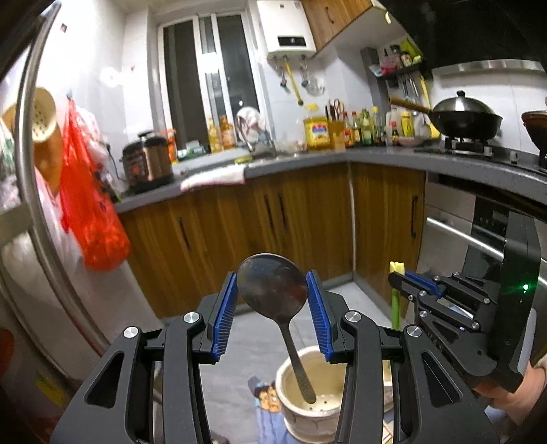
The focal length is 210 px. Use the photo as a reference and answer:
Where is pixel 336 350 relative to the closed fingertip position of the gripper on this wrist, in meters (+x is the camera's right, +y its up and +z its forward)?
(0.023, -0.010, -0.067)

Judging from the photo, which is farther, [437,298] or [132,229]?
[132,229]

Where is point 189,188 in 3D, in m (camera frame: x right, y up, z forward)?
(-0.349, 0.154, 0.817)

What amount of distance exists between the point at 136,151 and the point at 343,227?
1118 mm

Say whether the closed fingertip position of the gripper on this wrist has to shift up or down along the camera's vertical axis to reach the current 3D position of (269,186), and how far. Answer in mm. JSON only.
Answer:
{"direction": "up", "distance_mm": 207}

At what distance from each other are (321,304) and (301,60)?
167.0 centimetres

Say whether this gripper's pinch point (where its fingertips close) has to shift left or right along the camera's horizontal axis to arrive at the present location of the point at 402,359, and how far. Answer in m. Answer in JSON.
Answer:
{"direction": "right", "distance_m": 0.051}

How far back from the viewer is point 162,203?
2.753 feet

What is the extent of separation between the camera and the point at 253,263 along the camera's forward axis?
12.5cm

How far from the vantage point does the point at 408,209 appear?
63.3 cm

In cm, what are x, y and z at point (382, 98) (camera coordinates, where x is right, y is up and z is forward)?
(72.5, 85.6, 108.9)

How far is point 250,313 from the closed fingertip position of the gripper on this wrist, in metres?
1.133

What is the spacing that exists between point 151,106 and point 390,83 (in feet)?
5.194

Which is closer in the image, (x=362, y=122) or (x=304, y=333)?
(x=304, y=333)

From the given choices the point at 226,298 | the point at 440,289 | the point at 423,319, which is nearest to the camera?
the point at 226,298

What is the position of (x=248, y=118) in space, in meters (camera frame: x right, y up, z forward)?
(-0.148, 0.624, 1.100)

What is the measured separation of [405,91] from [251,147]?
1.015m

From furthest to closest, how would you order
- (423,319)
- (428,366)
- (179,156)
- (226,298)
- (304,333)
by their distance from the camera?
(179,156)
(304,333)
(423,319)
(226,298)
(428,366)

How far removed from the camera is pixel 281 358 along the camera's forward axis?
0.828 m

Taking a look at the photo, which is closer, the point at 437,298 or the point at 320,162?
the point at 437,298

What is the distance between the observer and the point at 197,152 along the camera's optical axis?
1328mm

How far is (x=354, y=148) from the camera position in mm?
1094

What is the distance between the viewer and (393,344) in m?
0.063

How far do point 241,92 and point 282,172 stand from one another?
0.967 meters

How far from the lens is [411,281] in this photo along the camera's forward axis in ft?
0.549

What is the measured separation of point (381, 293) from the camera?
926 mm

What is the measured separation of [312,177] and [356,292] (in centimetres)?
71.5
